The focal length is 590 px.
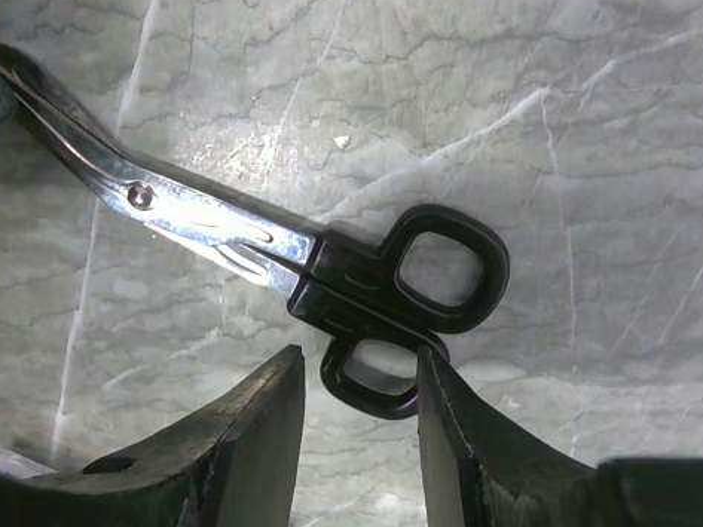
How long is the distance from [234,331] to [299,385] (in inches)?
1.28

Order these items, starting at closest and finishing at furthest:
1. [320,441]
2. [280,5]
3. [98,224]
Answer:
[280,5]
[98,224]
[320,441]

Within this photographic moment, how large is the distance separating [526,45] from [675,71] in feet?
0.105

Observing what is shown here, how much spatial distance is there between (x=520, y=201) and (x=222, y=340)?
0.091 m

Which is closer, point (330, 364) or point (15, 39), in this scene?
point (15, 39)

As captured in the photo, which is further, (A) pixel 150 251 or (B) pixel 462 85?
(A) pixel 150 251

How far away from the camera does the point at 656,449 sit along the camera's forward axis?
167 millimetres

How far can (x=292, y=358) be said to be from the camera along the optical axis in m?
0.136

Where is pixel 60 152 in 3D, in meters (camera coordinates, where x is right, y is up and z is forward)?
(-0.072, 0.027, 0.148)

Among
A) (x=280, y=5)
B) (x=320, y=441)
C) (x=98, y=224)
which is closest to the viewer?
(x=280, y=5)

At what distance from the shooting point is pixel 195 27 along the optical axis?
0.131m

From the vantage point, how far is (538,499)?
4.1 cm

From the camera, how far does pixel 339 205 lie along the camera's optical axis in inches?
5.71

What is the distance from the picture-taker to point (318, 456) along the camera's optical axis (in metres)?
0.185

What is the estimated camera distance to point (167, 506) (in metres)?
0.058

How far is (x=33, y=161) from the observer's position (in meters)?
0.151

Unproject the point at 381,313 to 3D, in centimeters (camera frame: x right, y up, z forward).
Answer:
(0.8, -1.3, 15.4)

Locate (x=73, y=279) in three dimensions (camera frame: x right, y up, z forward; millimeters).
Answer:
(-77, -5, 166)

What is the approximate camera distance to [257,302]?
0.161 meters

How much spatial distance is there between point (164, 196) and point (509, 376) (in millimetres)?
104

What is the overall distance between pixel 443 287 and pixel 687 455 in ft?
0.302

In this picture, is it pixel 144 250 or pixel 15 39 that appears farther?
pixel 144 250

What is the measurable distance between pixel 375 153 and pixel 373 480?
0.355 ft
